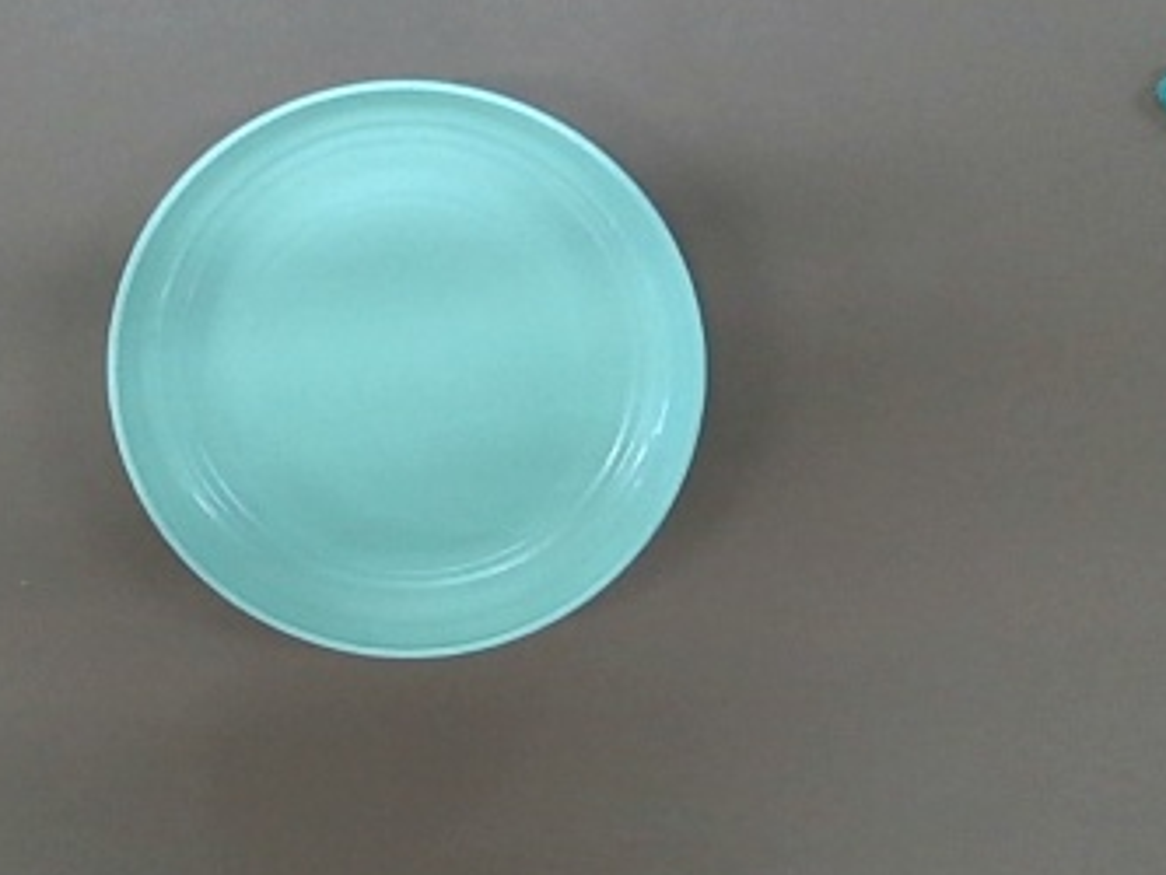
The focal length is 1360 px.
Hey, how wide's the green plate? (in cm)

19.5 cm

